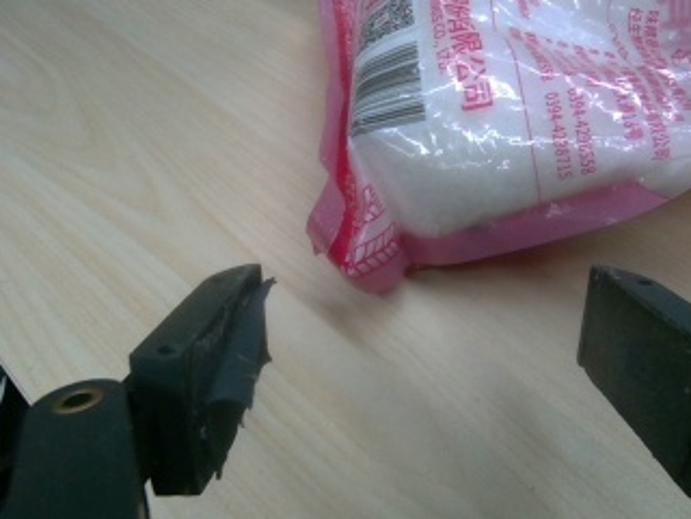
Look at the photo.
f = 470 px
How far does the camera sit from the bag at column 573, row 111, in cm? 10.7 cm
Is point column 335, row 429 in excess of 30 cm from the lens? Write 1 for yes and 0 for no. 0
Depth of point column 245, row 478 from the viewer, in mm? 120 mm
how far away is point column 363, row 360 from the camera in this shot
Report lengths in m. 0.133 m
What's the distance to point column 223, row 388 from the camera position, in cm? 7.4 cm
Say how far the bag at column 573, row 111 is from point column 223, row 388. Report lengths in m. 0.097 m
